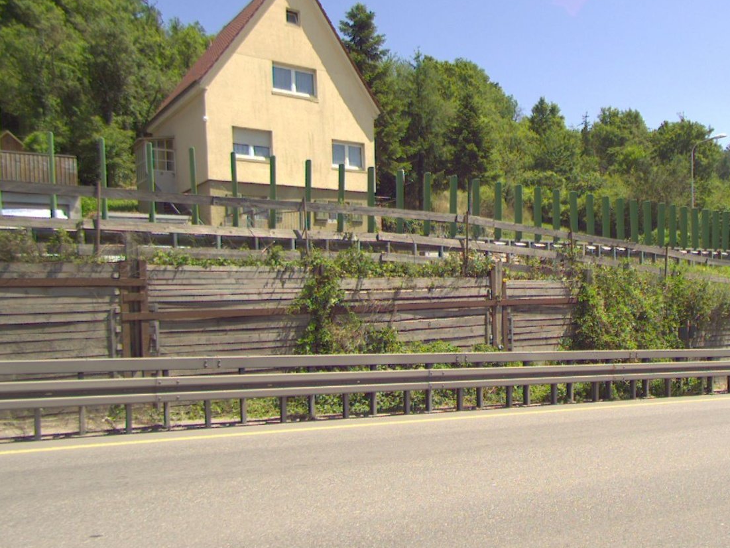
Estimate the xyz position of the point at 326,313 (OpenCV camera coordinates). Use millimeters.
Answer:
(-617, 631, 10882)

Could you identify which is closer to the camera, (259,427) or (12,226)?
(259,427)

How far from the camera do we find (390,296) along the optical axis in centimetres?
1134

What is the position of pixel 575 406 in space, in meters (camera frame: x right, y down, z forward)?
(3.42, 2.06, 10.23)

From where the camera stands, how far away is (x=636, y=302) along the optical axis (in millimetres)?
14005

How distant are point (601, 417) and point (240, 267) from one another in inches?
230

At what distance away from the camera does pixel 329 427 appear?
8446 mm

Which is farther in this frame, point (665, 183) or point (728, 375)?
point (665, 183)

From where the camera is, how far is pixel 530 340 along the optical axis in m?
12.7

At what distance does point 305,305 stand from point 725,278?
11.5 metres

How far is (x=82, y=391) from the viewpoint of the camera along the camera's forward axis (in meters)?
8.16

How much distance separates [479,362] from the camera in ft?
39.7

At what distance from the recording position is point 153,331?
382 inches

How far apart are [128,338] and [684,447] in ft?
24.9

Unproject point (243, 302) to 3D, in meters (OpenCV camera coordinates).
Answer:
(-1.84, 0.44, 10.28)

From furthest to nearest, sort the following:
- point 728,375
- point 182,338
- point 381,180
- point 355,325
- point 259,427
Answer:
point 381,180, point 728,375, point 355,325, point 182,338, point 259,427

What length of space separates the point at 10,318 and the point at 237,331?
9.68 feet

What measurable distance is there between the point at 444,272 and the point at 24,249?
659 cm

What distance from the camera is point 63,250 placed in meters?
9.53

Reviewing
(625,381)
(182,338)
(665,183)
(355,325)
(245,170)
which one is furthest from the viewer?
(665,183)

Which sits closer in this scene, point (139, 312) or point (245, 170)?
point (139, 312)

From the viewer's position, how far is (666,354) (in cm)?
1448

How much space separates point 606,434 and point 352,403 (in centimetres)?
409
